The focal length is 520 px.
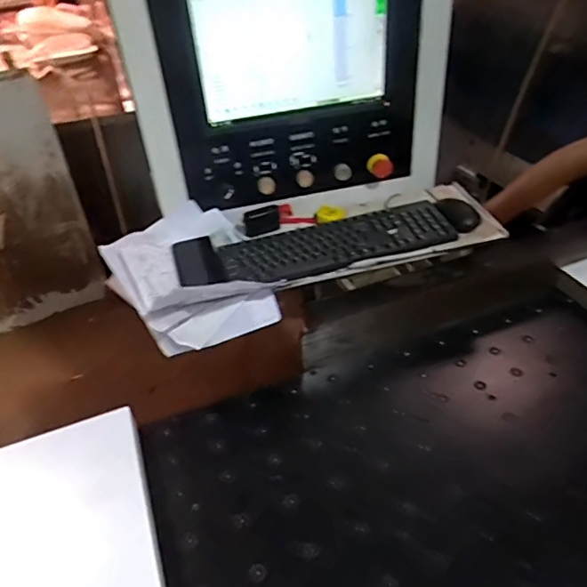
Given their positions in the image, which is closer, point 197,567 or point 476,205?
point 197,567

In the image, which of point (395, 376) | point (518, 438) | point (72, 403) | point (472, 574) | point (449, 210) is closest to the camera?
point (472, 574)

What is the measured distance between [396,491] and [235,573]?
24.7 cm

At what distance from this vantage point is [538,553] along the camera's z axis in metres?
0.670

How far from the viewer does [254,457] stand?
0.795 m

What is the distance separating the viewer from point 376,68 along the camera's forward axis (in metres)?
0.961

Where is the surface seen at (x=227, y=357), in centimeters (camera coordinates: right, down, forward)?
(-28.3, 27.2, 220.6)

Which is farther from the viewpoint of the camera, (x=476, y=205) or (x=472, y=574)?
(x=476, y=205)

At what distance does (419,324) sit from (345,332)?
0.154 metres

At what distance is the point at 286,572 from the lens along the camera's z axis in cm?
66.0

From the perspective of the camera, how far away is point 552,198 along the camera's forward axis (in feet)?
5.640

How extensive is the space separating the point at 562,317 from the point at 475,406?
326mm

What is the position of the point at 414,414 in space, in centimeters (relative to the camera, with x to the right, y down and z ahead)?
(20.2, 20.4, 86.5)

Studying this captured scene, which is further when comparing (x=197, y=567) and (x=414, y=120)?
(x=414, y=120)

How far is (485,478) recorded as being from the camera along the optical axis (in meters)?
0.760

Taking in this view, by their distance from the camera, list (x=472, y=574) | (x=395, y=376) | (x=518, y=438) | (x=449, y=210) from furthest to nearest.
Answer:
(x=449, y=210) > (x=395, y=376) > (x=518, y=438) > (x=472, y=574)

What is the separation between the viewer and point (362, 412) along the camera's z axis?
33.81 inches

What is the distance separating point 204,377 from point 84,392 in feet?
1.612

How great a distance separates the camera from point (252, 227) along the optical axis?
1.032 metres

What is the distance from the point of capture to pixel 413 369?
0.936m

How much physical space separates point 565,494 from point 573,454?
68mm

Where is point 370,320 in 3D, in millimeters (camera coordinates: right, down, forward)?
(147, 52, 988)

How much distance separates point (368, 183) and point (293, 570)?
77.2 centimetres
